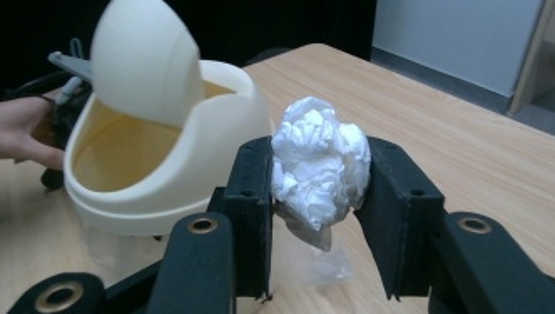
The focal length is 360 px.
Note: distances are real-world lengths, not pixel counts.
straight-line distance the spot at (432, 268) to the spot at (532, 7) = 1.48 meters.
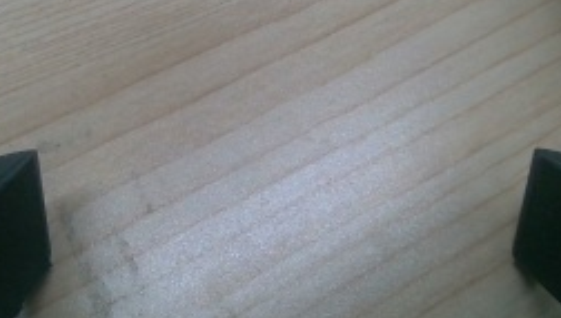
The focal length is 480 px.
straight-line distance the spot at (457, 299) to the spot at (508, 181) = 0.03 meters.
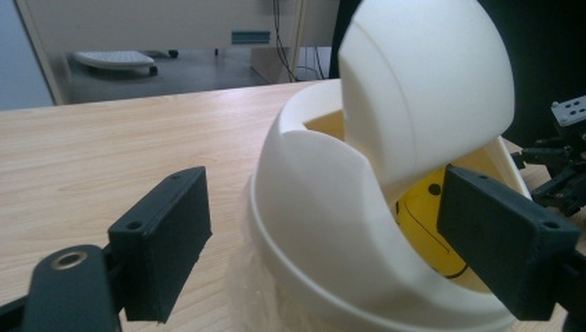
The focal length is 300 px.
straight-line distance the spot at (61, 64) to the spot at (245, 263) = 1.59 meters.
